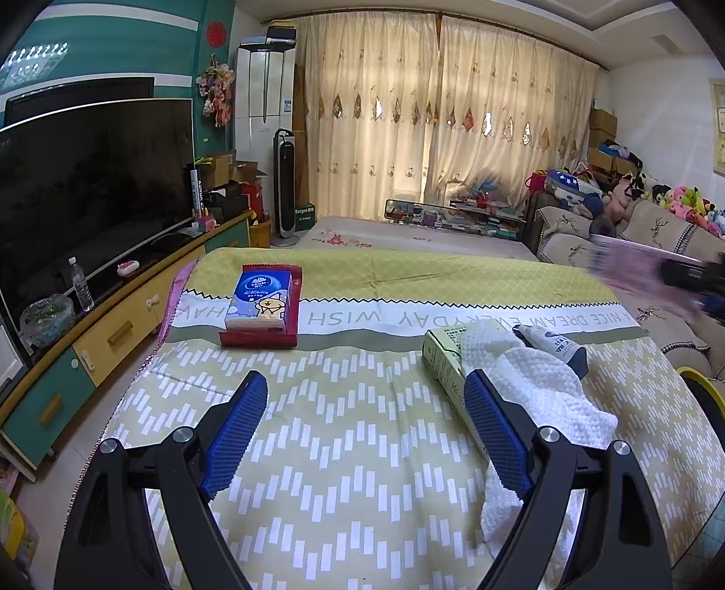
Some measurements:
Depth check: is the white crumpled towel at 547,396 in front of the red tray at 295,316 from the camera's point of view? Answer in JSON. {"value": true}
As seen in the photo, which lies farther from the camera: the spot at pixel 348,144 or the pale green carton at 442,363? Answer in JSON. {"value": "spot at pixel 348,144"}
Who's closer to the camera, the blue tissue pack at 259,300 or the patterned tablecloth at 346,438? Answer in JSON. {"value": "patterned tablecloth"}
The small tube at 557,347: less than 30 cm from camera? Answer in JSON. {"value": true}
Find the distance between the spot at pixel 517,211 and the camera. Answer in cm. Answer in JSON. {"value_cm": 229.0}
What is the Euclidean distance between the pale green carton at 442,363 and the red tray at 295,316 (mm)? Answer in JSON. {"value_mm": 136}
